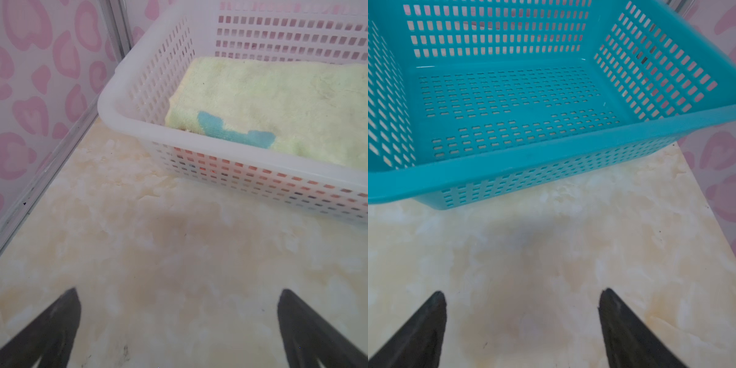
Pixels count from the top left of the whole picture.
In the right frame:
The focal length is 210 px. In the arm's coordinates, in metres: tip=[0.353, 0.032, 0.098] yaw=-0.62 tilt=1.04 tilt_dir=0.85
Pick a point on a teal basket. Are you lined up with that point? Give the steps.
Teal basket: pixel (452, 178)
Where the gripper would land if lowered straight down: (502, 311)
Error right in the picture: about -0.035 m
Error up in the picture: about 0.044 m
Picture right, in the arm's axes = (cos(yaw), sin(yaw)) = (cos(-0.62), sin(-0.62)) = (0.814, -0.581)
Picture up, in the arm's axes = (-sin(yaw), cos(yaw)) = (0.581, 0.814)
Move = error right * picture right + error up * picture up = -0.035 * (0.814, -0.581) + 0.044 * (0.581, 0.814) = (-0.003, 0.056) m
Target = tip + move = (0.353, 0.032) + (-0.003, 0.056) = (0.350, 0.088) m
Length of the move = sqrt((-0.003)^2 + 0.056^2) = 0.056 m
Lined up (within 0.02 m)? 0.056 >= 0.02, so no
